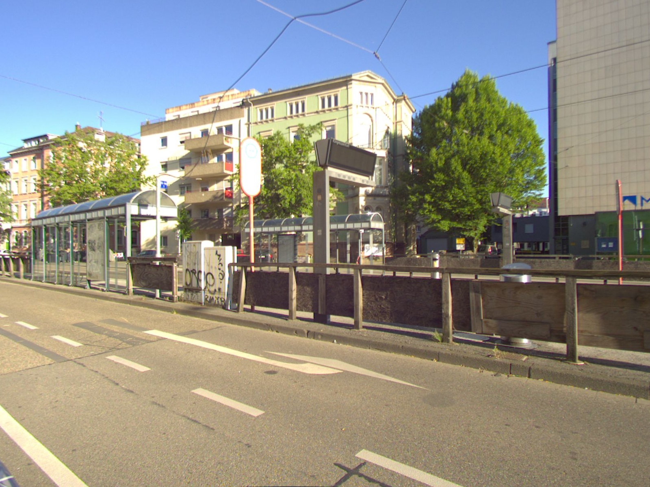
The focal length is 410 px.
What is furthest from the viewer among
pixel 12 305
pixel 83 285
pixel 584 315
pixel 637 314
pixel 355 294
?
pixel 83 285

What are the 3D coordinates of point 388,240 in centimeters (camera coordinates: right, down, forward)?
(546, -25, 3543)

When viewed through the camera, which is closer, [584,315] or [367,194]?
[584,315]

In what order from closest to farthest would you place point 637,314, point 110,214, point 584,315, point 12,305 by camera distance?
point 637,314, point 584,315, point 12,305, point 110,214

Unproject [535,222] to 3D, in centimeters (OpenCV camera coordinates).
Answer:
(3287, -318, 6652)

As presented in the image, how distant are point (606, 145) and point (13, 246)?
238 feet

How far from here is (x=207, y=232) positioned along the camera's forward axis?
42.1m

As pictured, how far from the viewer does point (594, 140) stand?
112 ft

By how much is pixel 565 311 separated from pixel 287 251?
18.7 metres

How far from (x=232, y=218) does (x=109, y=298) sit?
100 feet

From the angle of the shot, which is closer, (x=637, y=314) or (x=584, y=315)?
(x=637, y=314)

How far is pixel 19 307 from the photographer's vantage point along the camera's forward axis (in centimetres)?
969

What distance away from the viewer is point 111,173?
156 ft

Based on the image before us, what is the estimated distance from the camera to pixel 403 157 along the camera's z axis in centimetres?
4135

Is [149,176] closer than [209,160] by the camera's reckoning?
No

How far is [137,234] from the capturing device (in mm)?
59058

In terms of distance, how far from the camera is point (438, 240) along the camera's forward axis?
51.3 meters

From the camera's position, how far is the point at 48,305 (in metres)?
10.1

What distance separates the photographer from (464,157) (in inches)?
1156

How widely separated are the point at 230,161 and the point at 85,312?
123 ft

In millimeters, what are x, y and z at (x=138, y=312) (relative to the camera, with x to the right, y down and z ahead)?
(-4268, 1540, 8971)

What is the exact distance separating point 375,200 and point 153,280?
2676 cm

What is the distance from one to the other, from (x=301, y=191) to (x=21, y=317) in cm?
2273
